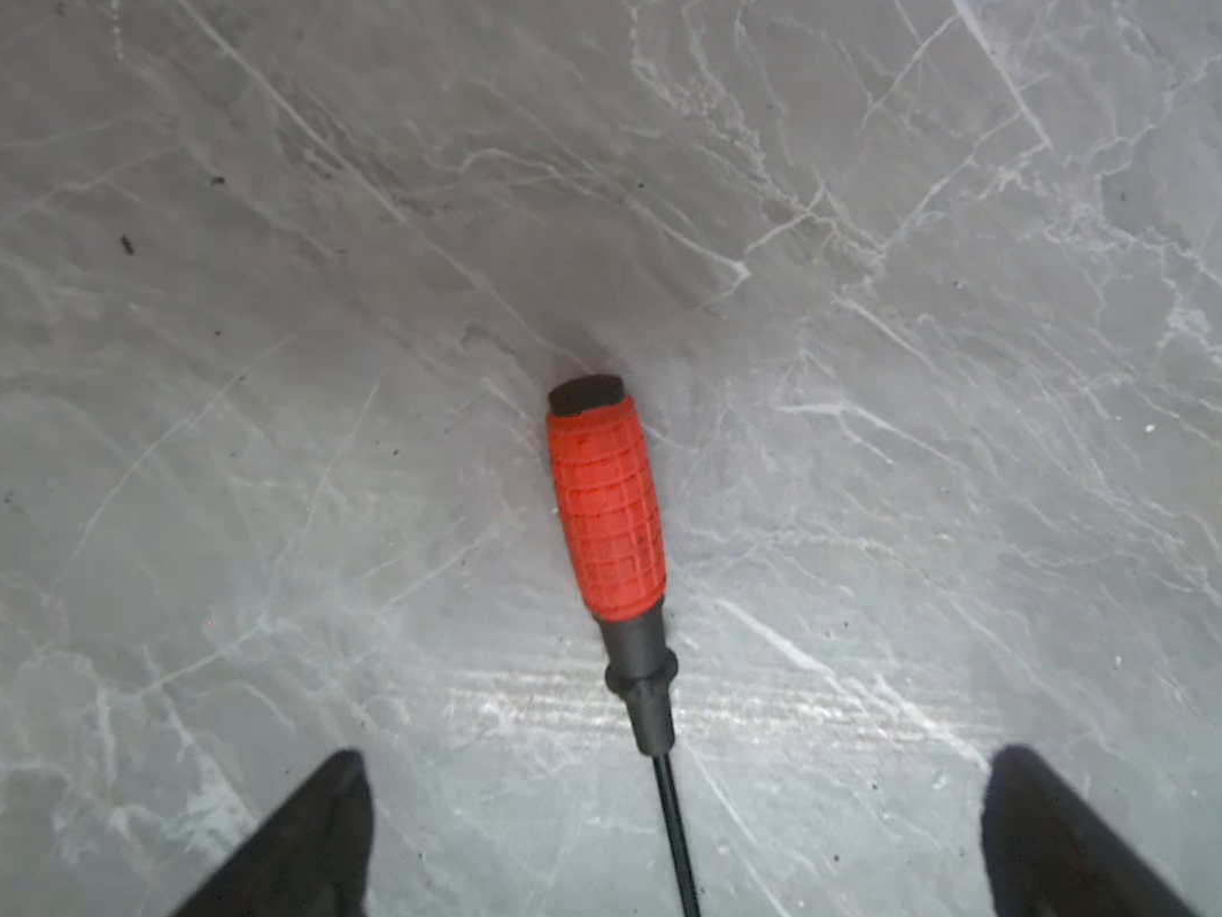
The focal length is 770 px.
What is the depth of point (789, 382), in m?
0.16
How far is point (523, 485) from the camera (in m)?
0.16
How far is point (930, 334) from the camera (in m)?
0.17
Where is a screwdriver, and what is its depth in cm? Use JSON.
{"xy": [600, 455], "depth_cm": 14.1}
